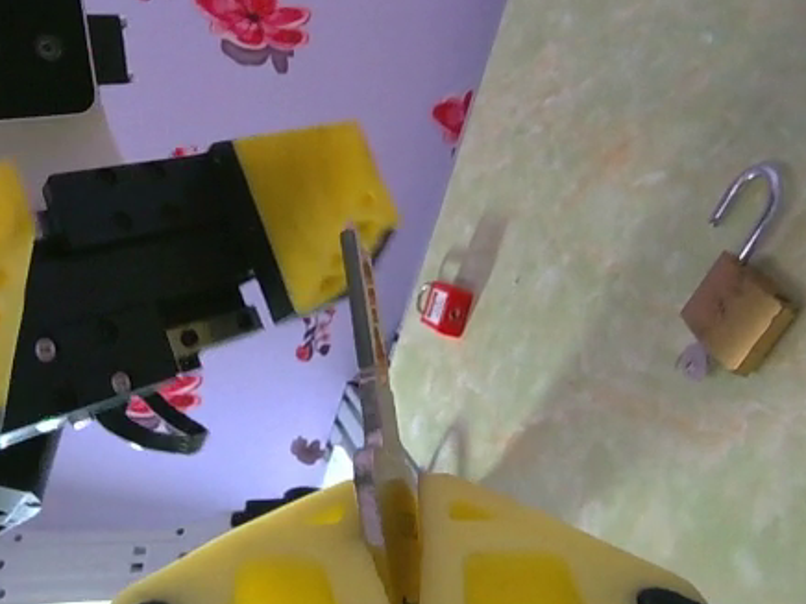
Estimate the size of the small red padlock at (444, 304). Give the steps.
Physical size ≈ 4.0 cm
Opposite edges: (436, 331), (451, 286)
Size in the image = √((451 - 436)² + (331 - 286)²) = 47 px
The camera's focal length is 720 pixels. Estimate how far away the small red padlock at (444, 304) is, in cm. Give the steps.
Distance = focal length × physical size / size in the image = 720 × 4.0 / 47 = 61.3 cm
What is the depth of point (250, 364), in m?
0.782
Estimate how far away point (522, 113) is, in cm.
60.7
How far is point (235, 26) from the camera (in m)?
0.729
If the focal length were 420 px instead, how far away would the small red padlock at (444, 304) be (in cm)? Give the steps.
Distance = focal length × physical size / size in the image = 420 × 4.0 / 47 = 35.7 cm
